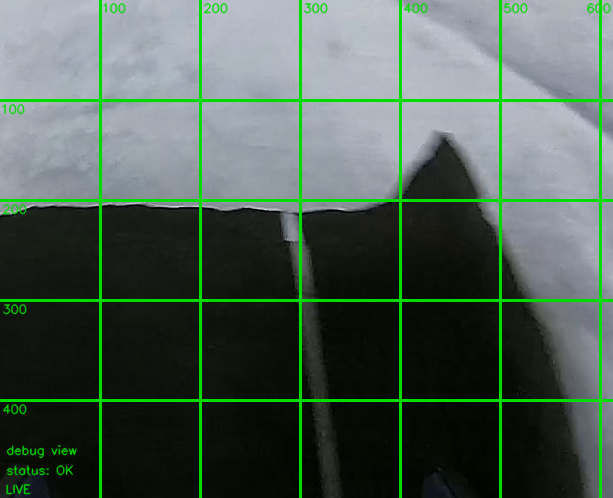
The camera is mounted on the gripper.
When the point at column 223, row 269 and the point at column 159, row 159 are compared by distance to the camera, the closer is the point at column 223, row 269.
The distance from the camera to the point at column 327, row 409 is 13.8 centimetres.
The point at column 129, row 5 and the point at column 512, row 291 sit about 23.8 centimetres from each other.
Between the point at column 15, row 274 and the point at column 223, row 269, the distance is 6.4 centimetres.
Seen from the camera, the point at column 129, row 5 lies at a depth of 26.3 centimetres.
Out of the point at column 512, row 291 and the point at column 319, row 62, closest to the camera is the point at column 512, row 291.
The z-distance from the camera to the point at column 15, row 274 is 14.8 centimetres.
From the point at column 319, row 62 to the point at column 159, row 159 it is 8.5 centimetres.
